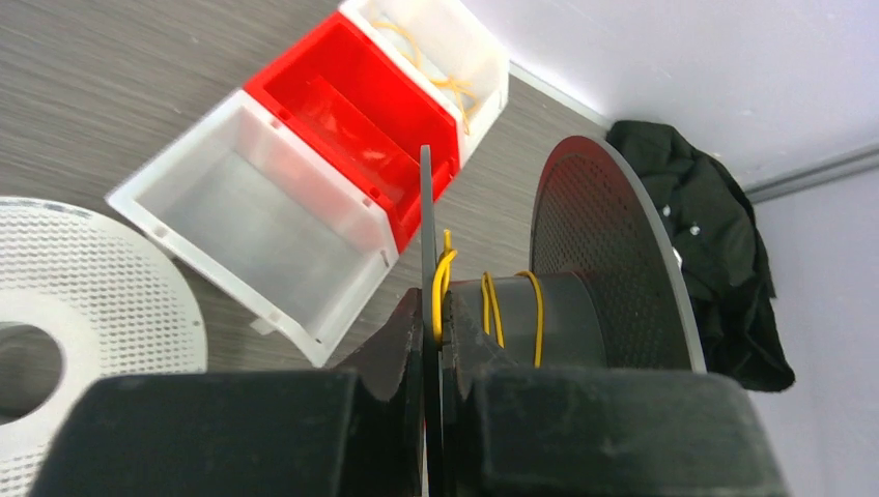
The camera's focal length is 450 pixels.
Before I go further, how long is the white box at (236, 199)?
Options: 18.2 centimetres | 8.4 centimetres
18.2 centimetres
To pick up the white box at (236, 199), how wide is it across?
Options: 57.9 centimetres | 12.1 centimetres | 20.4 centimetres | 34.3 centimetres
12.1 centimetres
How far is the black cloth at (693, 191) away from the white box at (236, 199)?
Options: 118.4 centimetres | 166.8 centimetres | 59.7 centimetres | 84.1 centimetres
59.7 centimetres
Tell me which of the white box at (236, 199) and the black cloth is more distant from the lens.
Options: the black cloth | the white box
the black cloth
